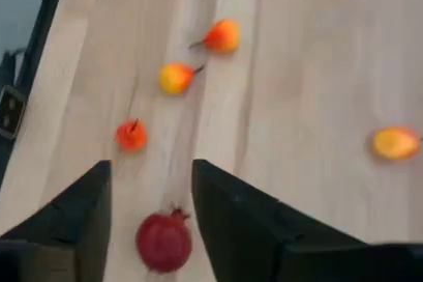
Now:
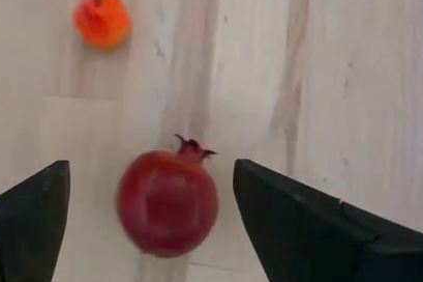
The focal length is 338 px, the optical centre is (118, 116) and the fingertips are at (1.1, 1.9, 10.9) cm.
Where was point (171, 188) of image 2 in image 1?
[166, 235]
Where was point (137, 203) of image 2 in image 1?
[147, 243]
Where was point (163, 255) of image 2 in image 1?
[162, 272]
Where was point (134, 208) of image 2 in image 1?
[146, 246]
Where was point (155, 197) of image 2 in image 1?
[158, 240]
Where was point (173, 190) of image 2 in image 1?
[167, 236]
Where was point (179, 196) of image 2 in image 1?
[171, 239]
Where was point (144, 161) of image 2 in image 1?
[152, 219]
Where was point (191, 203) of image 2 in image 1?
[177, 243]
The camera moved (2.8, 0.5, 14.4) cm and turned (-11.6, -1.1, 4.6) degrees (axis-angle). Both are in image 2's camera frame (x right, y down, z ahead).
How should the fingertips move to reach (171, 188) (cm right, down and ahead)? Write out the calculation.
Same point in image 1: (166, 235)
Lens distortion: small
Corrected for the turn = (166, 235) rotated by (11.6, 1.1, -4.6) degrees = (177, 158)
Shift in y = 158 − 188 = -30 px
Pixels from centre = 158 − 116 = 42 px
Depth = (focal length × move down − pixels from centre × move ahead) ÷ shift = (338 × 0.5 − 42 × 14.4) ÷ (-30) = (169 − 604.8) ÷ (-30) = -435.8 ÷ (-30) = 14.5 cm
Right of the camera = (x − centre x) × depth ÷ focal length = (171 − 118) × 14.5 ÷ 338 = 2.3 cm
Down from the camera = (y − centre y) × depth ÷ focal length = (188 − 116) × 14.5 ÷ 338 = 3.1 cm
Offset = (right, down, depth) − fingertips = (2.3, 3.1, 14.5) − (1.1, 1.9, 10.9) = (1.2, 1.2, 3.6) cm
Is that point where the fingertips would close? no
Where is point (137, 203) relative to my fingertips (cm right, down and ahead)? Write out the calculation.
Same point in image 1: (147, 243)
Lens distortion: small
Corrected for the turn = (147, 243) rotated by (11.6, 1.1, -4.6) degrees = (159, 167)
Shift in y = 167 − 203 = -36 px
Pixels from centre = 167 − 116 = 51 px
Depth = (focal length × move down − pixels from centre × move ahead) ÷ shift = (338 × 0.5 − 51 × 14.4) ÷ (-36) = (169 − 734.4) ÷ (-36) = -565.4 ÷ (-36) = 15.7 cm
Right of the camera = (x − centre x) × depth ÷ focal length = (137 − 118) × 15.7 ÷ 338 = 0.9 cm
Down from the camera = (y − centre y) × depth ÷ focal length = (203 − 116) × 15.7 ÷ 338 = 4.0 cm
Offset = (right, down, depth) − fingertips = (0.9, 4.0, 15.7) − (1.1, 1.9, 10.9) = (-0.2, 2.1, 4.8) cm
Is that point where the fingertips would close? no
